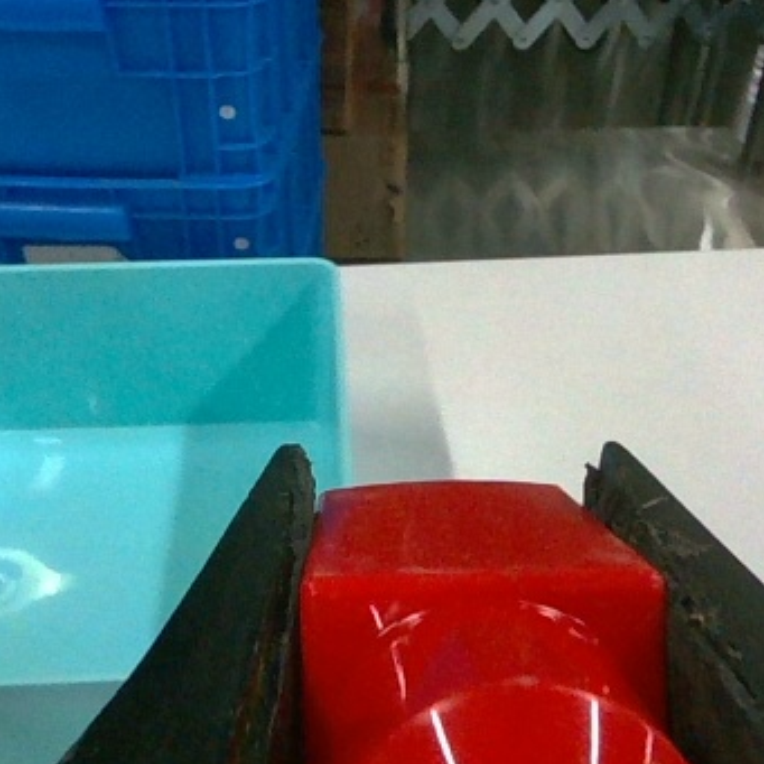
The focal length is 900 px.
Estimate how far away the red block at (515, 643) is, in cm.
7.4
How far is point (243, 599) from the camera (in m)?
0.074
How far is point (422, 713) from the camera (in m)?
0.067
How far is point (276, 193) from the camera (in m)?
0.698
